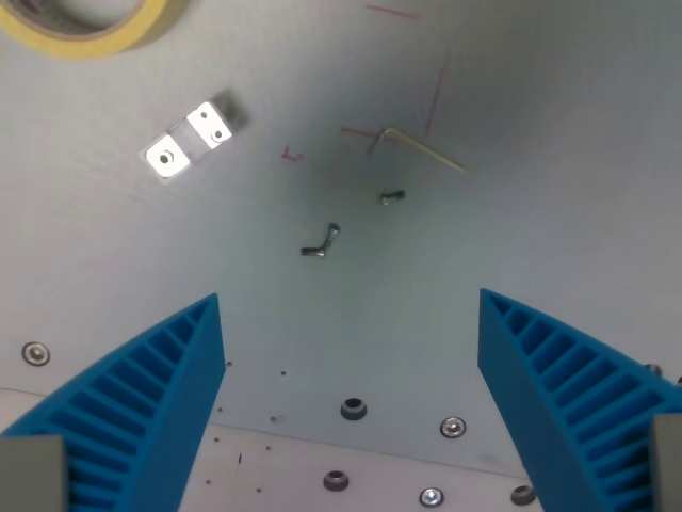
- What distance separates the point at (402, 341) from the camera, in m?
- Approximately 0.420m.
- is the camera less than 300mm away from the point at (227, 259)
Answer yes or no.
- No.
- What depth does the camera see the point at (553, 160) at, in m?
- Approximately 0.377m.
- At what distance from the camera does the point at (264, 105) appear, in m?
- Approximately 0.363m.
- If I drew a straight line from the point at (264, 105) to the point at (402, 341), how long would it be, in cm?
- Approximately 17.3cm.
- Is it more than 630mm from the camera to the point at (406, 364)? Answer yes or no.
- No.
